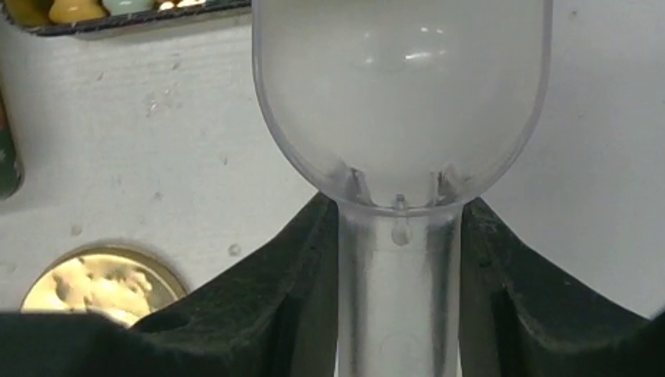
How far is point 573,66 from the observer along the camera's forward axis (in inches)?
11.94

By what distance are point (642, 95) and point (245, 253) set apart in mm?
220

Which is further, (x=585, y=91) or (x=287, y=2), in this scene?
(x=585, y=91)

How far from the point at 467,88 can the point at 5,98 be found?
0.263m

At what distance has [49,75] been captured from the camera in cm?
31.7

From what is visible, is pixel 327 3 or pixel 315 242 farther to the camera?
pixel 327 3

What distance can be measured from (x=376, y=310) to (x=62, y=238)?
0.250 m

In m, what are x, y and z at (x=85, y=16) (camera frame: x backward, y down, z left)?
(-0.292, -0.079, 0.111)

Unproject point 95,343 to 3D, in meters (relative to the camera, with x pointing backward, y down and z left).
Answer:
(-0.036, 0.008, 0.012)

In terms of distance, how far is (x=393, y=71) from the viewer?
0.135 meters

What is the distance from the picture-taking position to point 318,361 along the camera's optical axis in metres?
0.096

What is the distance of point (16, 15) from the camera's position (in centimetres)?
26.5

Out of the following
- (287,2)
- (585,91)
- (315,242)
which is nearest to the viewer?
(315,242)

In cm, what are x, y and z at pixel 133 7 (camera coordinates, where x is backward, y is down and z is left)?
(-29.1, -8.3, 9.0)

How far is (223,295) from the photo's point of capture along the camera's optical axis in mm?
89

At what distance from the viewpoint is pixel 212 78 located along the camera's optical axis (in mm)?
314

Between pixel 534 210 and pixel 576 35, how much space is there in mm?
93

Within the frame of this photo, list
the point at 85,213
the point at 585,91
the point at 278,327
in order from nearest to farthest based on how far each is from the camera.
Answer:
1. the point at 278,327
2. the point at 585,91
3. the point at 85,213

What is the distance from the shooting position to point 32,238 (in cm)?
33.2

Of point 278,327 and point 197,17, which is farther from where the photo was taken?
point 197,17

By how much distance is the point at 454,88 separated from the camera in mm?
135

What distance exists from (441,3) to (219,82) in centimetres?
19.8

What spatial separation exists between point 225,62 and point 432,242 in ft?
0.690
